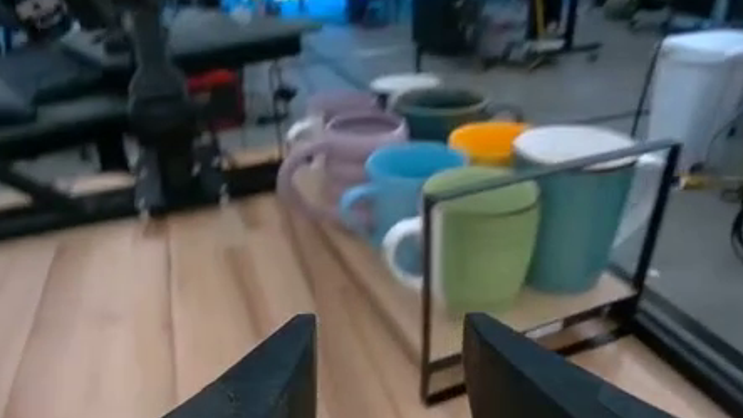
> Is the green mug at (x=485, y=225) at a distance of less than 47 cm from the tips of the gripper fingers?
yes
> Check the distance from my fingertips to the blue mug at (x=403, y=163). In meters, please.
Distance from the claw tips to the blue mug at (x=403, y=163) is estimated at 0.413 m.
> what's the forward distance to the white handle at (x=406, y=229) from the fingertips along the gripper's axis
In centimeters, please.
Projected onto the approach axis, the distance from the fingertips to the white handle at (x=406, y=229) comes to 28.5 cm.
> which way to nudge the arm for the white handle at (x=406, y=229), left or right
With respect to the fingers, the white handle at (x=406, y=229) is located on the right.
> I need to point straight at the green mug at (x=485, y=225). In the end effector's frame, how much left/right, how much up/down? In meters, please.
Aligning the claw with the green mug at (x=485, y=225) in gripper coordinates takes 0.086 m to the right and 0.066 m down.
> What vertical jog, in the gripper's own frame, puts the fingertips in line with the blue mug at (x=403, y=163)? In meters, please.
The up/down move of the end effector in its own frame that lines it up with the blue mug at (x=403, y=163) is 0.056 m down.
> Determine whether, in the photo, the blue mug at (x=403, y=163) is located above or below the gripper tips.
The blue mug at (x=403, y=163) appears above the gripper tips in the photo.
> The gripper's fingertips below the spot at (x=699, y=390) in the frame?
No.
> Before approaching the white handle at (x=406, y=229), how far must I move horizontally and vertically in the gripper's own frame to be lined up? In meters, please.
Aligning the claw with the white handle at (x=406, y=229) in the gripper frame takes 0.035 m to the right and 0.078 m down.
